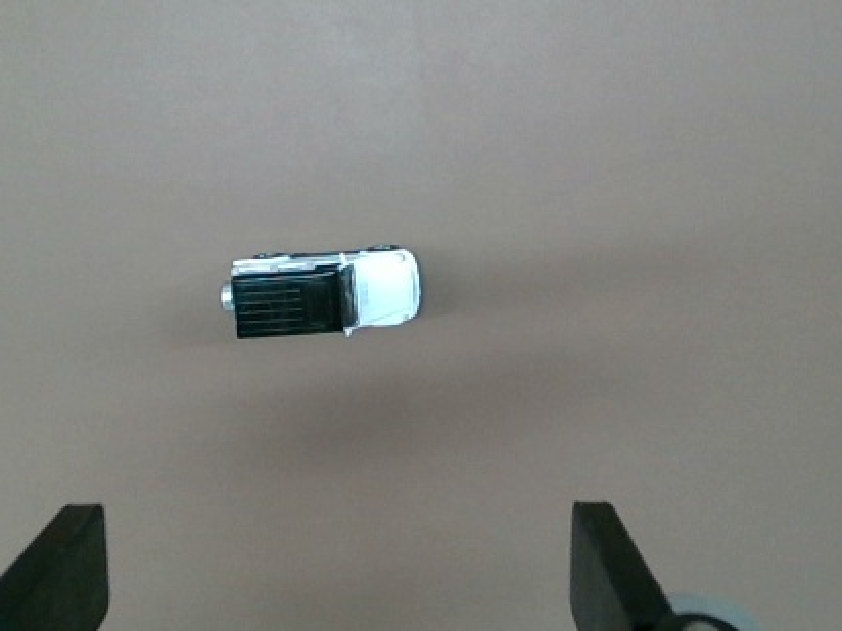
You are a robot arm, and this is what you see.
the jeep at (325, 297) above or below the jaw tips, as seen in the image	Above
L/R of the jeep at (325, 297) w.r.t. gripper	Left
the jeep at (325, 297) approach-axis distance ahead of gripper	35.0 cm
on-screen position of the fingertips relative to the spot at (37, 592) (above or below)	Above
